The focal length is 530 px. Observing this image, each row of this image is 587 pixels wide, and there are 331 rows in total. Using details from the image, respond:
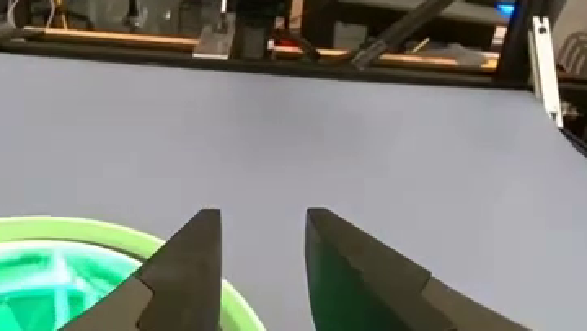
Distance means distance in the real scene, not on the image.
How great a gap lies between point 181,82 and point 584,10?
1087 millimetres

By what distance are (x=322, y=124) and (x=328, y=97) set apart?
9.8 cm

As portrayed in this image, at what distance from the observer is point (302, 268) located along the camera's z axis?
0.375 metres

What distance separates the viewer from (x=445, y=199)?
0.489m

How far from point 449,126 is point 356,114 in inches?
4.21

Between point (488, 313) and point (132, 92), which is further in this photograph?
point (132, 92)

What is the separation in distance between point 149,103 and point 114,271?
341 millimetres

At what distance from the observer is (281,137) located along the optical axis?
55.9 centimetres

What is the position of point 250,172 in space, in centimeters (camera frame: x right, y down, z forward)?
(-4.1, 0.6, 48.3)

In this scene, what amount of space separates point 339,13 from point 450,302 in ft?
3.519

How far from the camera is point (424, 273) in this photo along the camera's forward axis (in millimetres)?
81

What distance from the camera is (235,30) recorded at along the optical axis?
2.465 ft

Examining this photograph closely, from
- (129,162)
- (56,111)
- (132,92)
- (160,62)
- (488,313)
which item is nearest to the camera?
(488,313)

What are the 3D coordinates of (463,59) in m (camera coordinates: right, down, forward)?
(0.304, -0.194, 1.005)

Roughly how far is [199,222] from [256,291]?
261 mm

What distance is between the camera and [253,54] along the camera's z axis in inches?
29.47

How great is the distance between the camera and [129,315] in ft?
0.201

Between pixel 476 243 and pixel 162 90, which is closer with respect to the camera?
pixel 476 243

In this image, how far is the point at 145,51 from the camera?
2.468 feet

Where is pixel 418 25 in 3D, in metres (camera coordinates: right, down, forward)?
(0.167, -0.193, 0.746)

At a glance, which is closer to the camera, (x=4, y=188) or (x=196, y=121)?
(x=4, y=188)

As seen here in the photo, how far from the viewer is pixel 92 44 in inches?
30.20

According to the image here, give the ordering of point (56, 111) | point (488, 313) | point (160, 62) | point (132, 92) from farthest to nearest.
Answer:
1. point (160, 62)
2. point (132, 92)
3. point (56, 111)
4. point (488, 313)
